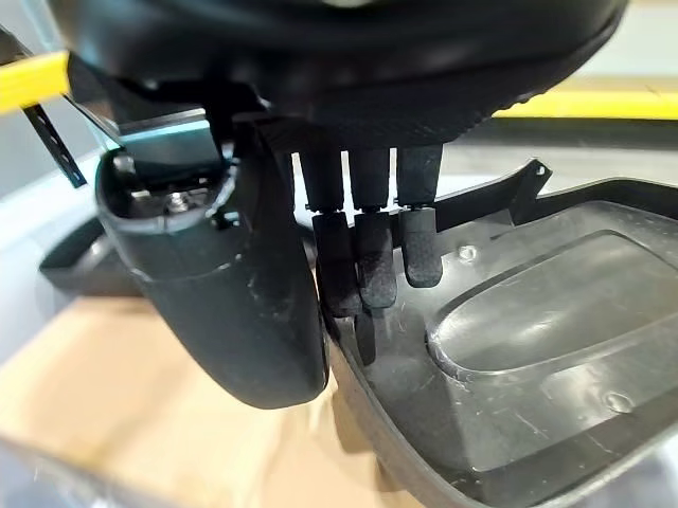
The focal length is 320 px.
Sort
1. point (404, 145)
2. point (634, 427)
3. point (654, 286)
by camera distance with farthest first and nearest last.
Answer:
1. point (654, 286)
2. point (634, 427)
3. point (404, 145)

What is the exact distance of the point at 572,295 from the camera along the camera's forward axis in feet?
0.514

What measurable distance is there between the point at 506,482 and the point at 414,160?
114mm

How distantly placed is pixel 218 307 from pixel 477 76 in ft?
0.190

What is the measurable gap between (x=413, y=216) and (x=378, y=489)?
0.559 ft

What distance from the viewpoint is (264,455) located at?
21.5cm

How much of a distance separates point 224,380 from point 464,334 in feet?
0.372

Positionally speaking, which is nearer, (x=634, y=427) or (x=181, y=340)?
(x=181, y=340)

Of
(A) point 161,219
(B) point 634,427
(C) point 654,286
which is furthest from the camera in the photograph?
(C) point 654,286

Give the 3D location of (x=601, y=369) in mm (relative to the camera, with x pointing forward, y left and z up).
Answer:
(131, -108, -45)

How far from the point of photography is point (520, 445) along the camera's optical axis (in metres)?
0.114

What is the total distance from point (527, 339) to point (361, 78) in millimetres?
139

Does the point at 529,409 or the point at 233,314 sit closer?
the point at 233,314

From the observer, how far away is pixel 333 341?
0.343 ft

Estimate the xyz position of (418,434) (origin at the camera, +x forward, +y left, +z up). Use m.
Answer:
(0.119, -0.030, -0.065)

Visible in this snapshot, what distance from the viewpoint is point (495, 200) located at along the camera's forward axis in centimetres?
19.0

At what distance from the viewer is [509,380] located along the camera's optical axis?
0.131 metres

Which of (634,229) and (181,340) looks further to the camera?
(634,229)

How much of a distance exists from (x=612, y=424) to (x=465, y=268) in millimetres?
87

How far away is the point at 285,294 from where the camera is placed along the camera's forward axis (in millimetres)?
65

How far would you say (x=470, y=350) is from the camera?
14.2 centimetres

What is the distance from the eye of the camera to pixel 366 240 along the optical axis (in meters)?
0.119

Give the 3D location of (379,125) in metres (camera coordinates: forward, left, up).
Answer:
(0.061, -0.008, 0.026)
